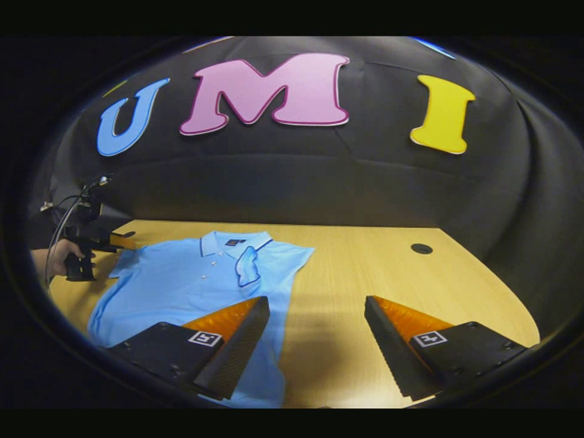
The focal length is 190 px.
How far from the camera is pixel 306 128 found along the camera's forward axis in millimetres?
339

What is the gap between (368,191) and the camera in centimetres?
42.6

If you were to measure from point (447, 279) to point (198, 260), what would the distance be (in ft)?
1.72

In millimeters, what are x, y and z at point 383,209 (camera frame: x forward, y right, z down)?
(453, 244, -33)

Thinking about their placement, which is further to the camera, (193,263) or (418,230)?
(418,230)

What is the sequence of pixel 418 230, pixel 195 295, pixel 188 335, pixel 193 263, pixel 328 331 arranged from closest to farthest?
pixel 188 335
pixel 328 331
pixel 195 295
pixel 193 263
pixel 418 230

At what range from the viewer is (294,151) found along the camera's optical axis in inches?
15.02

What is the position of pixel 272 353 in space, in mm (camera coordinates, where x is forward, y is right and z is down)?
(158, -31, 177)

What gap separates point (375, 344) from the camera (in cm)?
15.4

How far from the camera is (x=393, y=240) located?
16.36 inches

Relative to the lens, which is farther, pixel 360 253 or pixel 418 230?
pixel 418 230

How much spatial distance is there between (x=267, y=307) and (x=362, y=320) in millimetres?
146

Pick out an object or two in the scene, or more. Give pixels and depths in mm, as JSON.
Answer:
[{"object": "worktop", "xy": [412, 286], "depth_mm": 248}]

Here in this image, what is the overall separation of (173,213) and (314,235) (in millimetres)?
499

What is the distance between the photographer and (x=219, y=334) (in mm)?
77

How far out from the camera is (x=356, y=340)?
0.544 ft

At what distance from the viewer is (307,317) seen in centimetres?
21.5

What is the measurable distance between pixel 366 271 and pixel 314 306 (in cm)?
13.2
